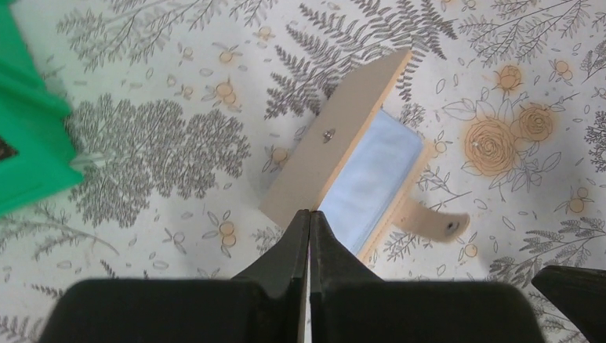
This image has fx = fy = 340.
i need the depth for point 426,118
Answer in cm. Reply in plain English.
The distance from the camera to point 426,118 is 24.2 cm.
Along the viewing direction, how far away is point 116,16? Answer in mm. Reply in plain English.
Measured from the camera, point 116,16 is 242 mm away.
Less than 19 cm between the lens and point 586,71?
Nope.
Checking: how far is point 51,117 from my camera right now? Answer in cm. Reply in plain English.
Relative to the camera, point 51,117 sits at a depth of 21.4 cm.
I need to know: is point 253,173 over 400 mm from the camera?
Nope.
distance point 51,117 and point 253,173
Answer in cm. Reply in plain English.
The vector from point 51,117 to point 253,173 has a length of 12.9 cm.
